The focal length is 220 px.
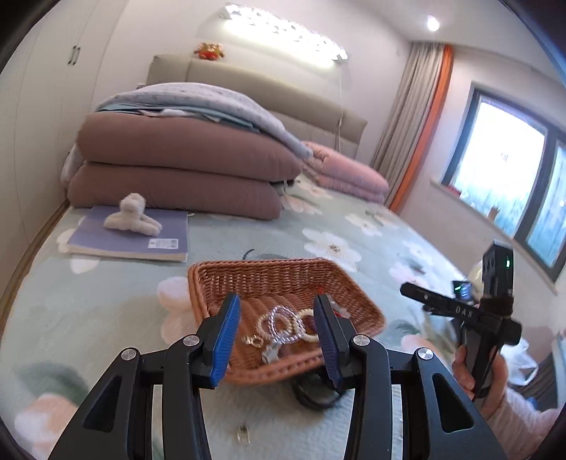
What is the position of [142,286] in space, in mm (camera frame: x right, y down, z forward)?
(-221, 72, 301)

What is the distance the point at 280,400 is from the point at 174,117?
607mm

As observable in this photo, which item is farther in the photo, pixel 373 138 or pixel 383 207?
pixel 373 138

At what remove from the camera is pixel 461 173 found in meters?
1.450

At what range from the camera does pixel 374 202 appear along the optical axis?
148.9 cm

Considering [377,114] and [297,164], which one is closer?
[297,164]

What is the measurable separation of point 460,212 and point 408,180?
2.024 feet

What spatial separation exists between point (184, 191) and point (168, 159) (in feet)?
0.290

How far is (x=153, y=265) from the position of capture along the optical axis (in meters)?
0.348

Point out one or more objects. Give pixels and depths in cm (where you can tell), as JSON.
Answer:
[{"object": "basket", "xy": [226, 274], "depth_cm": 33.0}, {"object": "bead bracelet", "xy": [281, 324]}]

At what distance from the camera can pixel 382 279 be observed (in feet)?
1.889

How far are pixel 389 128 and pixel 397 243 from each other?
1.767 metres

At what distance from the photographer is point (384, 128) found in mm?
2007

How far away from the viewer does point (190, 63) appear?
1030 millimetres

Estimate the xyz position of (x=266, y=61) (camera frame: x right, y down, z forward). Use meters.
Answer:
(-0.095, -1.457, 1.314)

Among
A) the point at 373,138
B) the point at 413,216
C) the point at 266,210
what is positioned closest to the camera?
the point at 266,210

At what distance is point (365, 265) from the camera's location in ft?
1.997

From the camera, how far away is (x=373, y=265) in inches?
24.70
